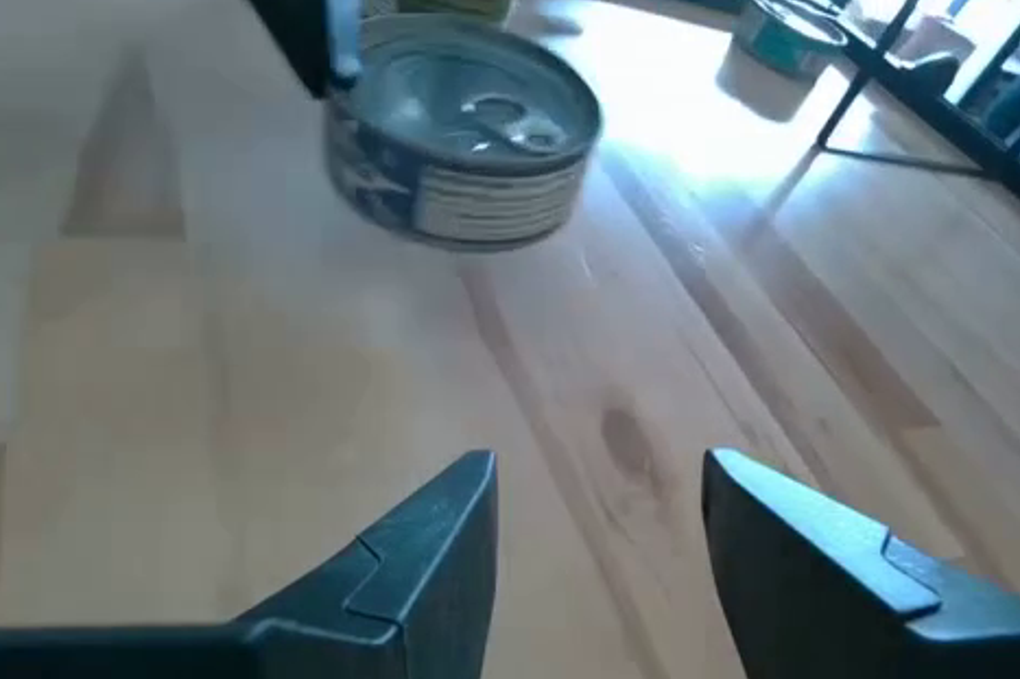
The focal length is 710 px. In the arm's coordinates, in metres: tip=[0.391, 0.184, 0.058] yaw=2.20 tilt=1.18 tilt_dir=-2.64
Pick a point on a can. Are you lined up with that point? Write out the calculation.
Can: at (466, 123)
Going straight down, the gripper lands at: (497, 660)
Gap right in the image ≈ -0.032 m
Gap up in the image ≈ 0.126 m
Image right, in the arm's axes = (cos(yaw), sin(yaw)) = (cos(2.20), sin(2.20)) = (-0.589, 0.808)
Image up, in the arm's axes = (-sin(yaw), cos(yaw)) = (-0.808, -0.589)
Move = gap right * image right + gap up * image up = -0.032 * (-0.589, 0.808) + 0.126 * (-0.808, -0.589) = (-0.083, -0.100) m
Target = tip + move = (0.391, 0.184) + (-0.083, -0.100) = (0.308, 0.084) m
Distance to move = sqrt((-0.083)^2 + (-0.100)^2) = 0.130 m
Lined up (within 0.02 m)? 0.130 >= 0.02, so no
